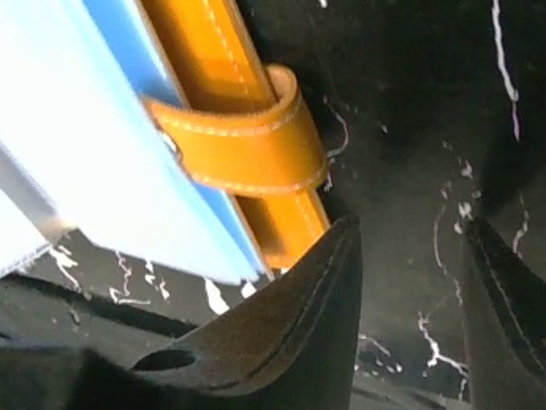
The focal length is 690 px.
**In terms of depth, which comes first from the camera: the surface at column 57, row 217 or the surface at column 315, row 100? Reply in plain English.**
The nearer one is the surface at column 315, row 100.

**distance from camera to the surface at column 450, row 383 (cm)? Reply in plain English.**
Roughly 21.9 cm from the viewpoint.

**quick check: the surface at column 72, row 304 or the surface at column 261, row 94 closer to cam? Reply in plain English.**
The surface at column 261, row 94 is closer to the camera.

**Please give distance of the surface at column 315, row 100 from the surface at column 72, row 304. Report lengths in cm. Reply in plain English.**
Roughly 20.7 cm in a straight line.

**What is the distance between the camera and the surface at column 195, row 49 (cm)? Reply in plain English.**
It's 12.9 cm away.

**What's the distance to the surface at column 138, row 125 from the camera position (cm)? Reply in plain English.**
I'd estimate 14.1 cm.

